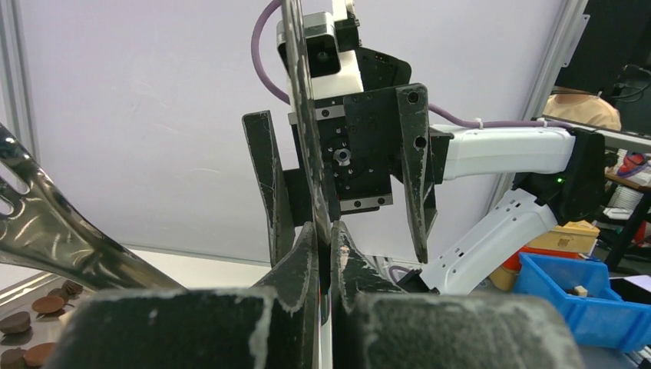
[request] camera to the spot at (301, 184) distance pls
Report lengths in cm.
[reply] Maybe 27.4 centimeters.
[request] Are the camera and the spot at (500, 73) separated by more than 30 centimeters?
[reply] yes
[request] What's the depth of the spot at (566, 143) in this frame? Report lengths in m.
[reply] It's about 0.402 meters away.
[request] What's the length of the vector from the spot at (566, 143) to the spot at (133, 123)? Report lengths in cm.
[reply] About 74.7 centimeters, straight-line.
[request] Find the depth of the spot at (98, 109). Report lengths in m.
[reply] 0.659 meters.
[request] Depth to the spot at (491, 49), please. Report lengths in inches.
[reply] It's about 26.5 inches away.
